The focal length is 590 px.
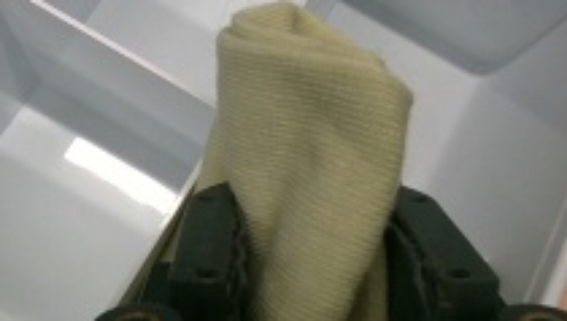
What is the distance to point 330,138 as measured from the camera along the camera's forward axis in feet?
0.279

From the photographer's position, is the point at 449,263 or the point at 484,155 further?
the point at 484,155

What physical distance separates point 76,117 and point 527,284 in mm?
126

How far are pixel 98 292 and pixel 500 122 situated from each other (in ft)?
0.388

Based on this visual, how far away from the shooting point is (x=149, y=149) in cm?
16.8

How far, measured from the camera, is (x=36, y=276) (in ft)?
0.506

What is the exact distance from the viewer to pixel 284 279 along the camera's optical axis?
0.283 ft

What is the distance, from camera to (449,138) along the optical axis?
0.181 metres

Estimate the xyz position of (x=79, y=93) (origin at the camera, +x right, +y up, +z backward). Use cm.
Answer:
(-5.5, 1.8, -15.8)

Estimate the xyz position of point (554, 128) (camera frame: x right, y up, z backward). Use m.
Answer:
(0.057, 0.007, -0.127)

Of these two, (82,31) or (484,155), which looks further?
(484,155)

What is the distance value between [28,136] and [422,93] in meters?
0.119

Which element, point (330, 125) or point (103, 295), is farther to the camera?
point (103, 295)

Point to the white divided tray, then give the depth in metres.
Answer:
(533, 125), 0.139 metres

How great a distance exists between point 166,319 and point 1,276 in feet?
0.345

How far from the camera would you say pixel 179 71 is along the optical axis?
177 mm

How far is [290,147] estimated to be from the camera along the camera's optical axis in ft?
0.288

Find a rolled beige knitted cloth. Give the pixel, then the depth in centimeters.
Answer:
[314, 141], 8.6 centimeters

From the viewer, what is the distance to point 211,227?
8.5 cm
